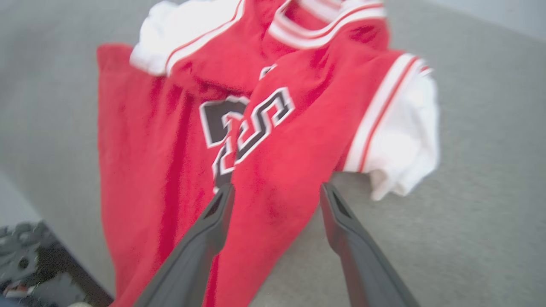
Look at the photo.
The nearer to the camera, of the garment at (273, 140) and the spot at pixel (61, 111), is the garment at (273, 140).
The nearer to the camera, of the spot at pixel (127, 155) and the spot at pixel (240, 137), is the spot at pixel (240, 137).
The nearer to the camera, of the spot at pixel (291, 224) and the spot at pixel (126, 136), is the spot at pixel (291, 224).
